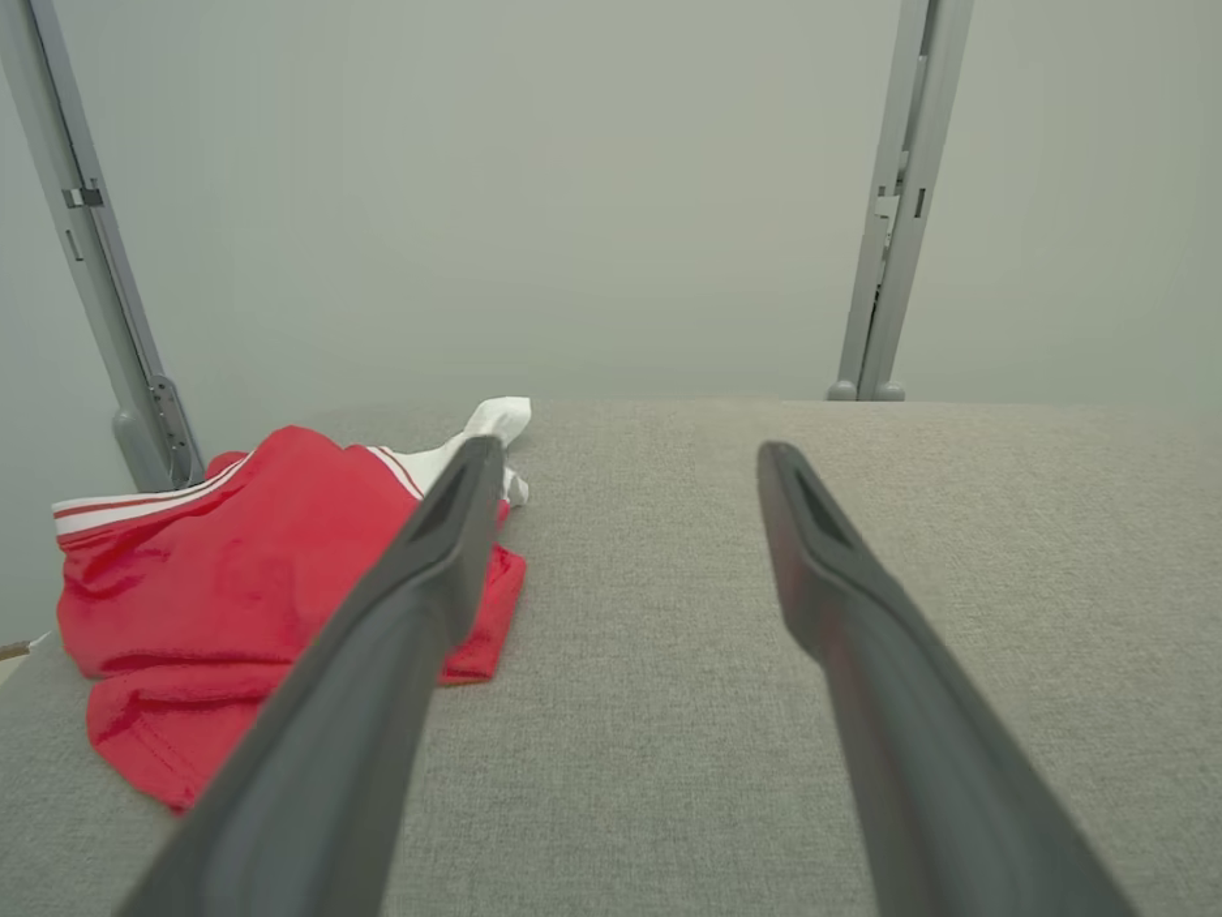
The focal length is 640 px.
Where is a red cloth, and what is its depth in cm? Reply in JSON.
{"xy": [214, 569], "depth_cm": 29.5}
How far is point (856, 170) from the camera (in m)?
0.769
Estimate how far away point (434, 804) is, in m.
0.234
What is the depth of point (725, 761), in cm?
24.7
